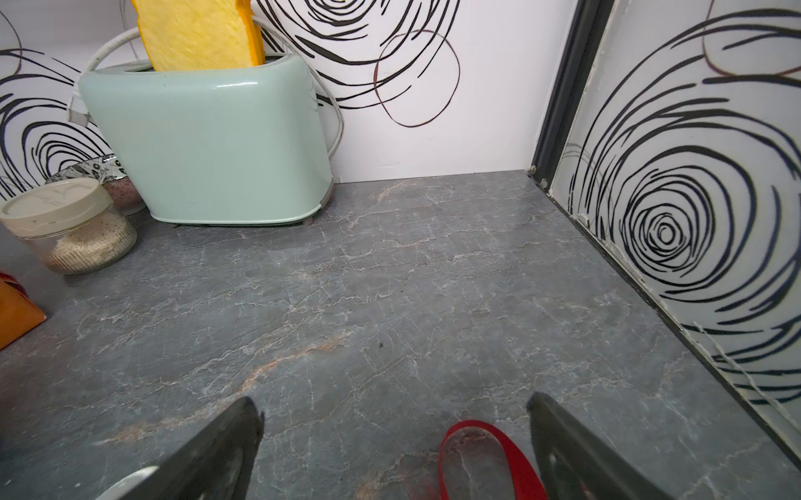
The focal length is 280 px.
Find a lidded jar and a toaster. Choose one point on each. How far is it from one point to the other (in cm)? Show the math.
Lidded jar: pixel (65, 225), depth ~ 27.6 cm
Toaster: pixel (216, 138), depth ~ 27.9 cm
Difference across the image ~ 16.9 cm
Depth difference = 27.9 - 27.6 = 0.3 cm
Distance = sqrt(difference across the image**2 + depth difference**2) = sqrt(16.9**2 + 0.3**2) = 16.9 cm
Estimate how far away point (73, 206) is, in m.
0.277
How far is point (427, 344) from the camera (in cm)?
23.0
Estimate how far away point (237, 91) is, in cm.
25.5
